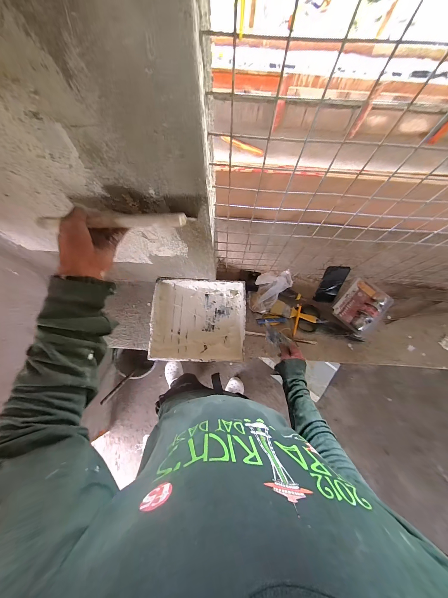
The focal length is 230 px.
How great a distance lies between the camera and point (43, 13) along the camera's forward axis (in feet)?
0.605

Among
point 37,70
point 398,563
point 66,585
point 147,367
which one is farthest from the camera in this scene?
point 147,367

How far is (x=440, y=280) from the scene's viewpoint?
2.803ft

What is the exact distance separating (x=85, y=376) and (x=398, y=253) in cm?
82.8

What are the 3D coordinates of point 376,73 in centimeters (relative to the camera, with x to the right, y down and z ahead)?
(105.0, -155.5, 156.9)

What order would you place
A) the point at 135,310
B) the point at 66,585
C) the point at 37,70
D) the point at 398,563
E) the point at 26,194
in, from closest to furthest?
the point at 66,585 → the point at 398,563 → the point at 37,70 → the point at 26,194 → the point at 135,310

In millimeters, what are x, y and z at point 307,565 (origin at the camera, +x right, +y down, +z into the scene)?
(61, 194, 166)

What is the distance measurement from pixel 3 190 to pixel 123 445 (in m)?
1.441

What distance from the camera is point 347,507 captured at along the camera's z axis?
0.224 meters

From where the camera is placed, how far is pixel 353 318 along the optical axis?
842mm

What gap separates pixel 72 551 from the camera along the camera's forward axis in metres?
0.179

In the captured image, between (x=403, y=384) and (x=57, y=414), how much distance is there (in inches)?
69.64

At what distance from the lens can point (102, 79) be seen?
0.226 meters

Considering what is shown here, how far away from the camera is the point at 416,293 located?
2.861 feet

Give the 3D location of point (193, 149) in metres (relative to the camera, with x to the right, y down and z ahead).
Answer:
(-0.040, -0.194, 0.296)

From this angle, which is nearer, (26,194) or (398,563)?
(398,563)

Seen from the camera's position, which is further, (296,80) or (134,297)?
(296,80)

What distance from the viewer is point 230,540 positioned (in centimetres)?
17.6

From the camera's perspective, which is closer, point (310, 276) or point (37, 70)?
point (37, 70)

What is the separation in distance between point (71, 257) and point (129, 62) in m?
0.235

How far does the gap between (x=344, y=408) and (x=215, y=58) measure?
8.315ft

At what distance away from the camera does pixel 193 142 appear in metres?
0.285

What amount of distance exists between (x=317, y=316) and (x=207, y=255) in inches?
19.98
